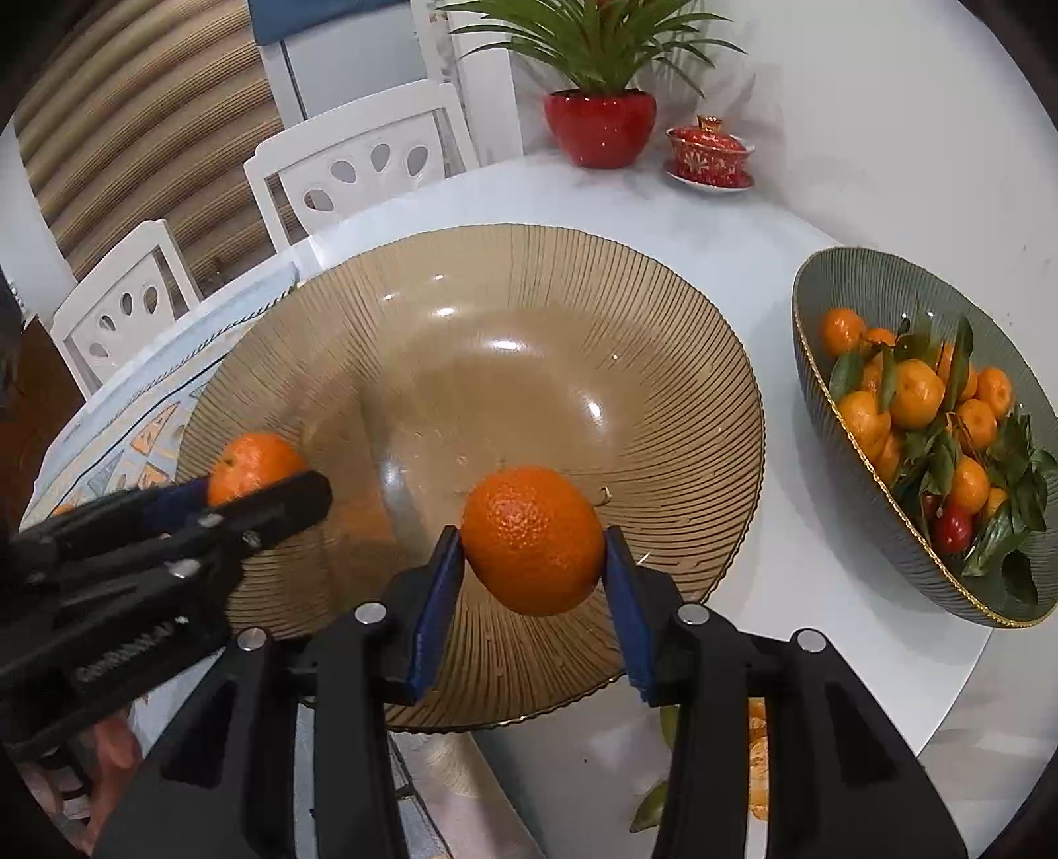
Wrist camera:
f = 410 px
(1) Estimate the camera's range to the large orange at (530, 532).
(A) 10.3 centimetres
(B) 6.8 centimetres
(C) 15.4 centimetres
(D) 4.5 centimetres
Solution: A
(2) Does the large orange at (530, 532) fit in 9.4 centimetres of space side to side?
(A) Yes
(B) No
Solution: A
